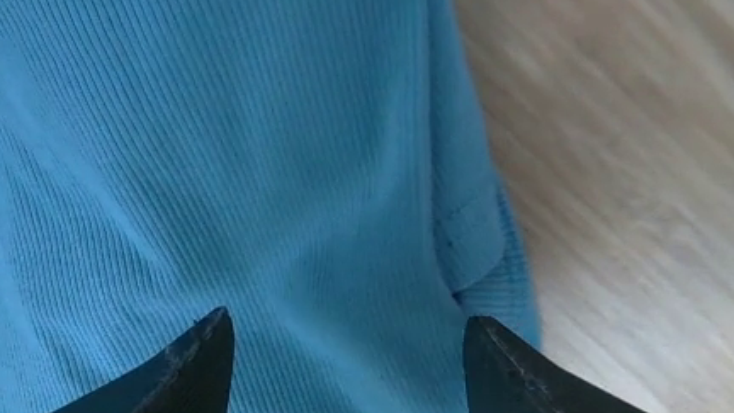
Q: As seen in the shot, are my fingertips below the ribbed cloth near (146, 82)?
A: yes
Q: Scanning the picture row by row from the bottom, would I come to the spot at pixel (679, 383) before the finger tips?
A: yes
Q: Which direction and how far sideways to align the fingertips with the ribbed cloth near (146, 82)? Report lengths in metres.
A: 0.04 metres left
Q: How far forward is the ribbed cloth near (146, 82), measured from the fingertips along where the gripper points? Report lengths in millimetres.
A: 24 millimetres
